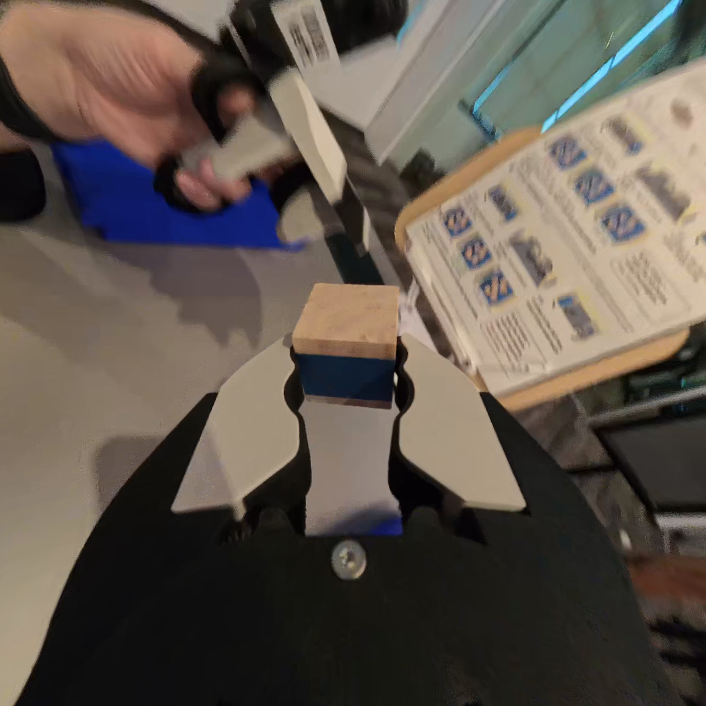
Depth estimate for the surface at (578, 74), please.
roughly 3722 mm
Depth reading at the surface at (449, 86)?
roughly 2767 mm
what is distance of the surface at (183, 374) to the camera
roughly 310 mm
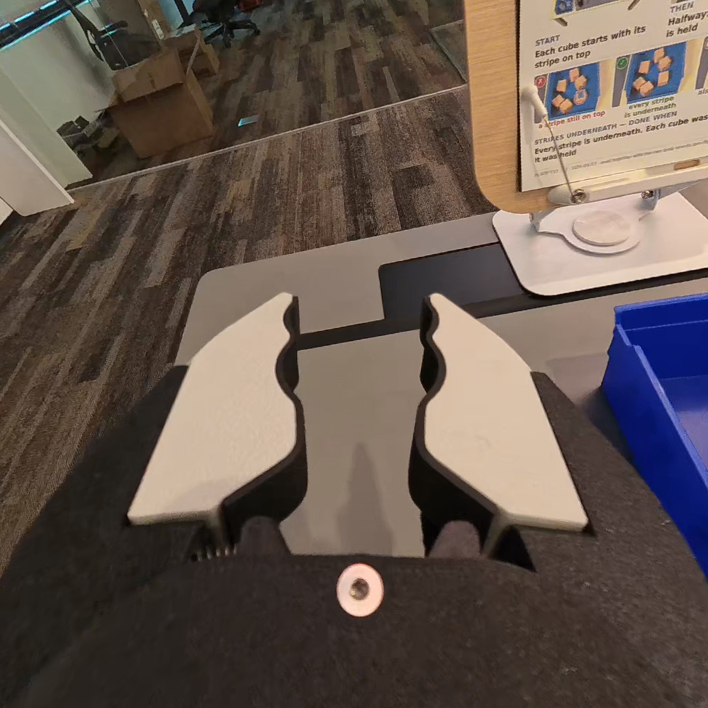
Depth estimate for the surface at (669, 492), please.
roughly 262 mm
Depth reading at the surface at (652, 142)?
roughly 285 mm
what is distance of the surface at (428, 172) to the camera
roughly 1853 mm
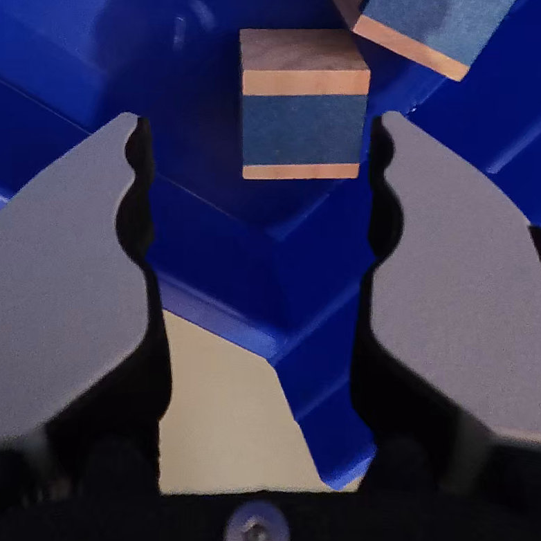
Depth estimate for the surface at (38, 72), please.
roughly 188 mm
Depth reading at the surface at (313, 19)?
roughly 182 mm
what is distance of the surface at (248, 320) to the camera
roughly 213 mm
